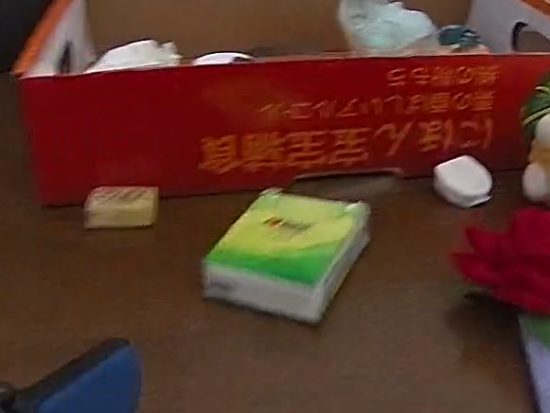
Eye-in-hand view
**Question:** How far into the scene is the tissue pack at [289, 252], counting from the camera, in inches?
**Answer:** 11.0 in or so.

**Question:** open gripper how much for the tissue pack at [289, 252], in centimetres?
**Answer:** My estimate is 5.5 cm.

